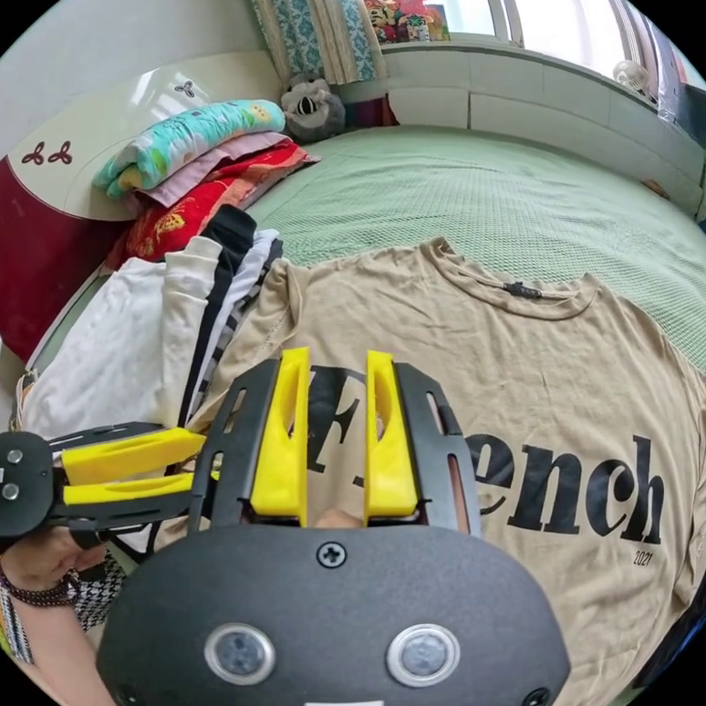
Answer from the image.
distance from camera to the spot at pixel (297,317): 25.8 cm
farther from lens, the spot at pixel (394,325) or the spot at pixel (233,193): the spot at pixel (233,193)
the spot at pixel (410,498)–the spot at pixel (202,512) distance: 5.7 cm
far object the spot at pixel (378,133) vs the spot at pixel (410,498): the spot at pixel (378,133)
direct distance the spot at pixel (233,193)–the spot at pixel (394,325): 56.2 cm
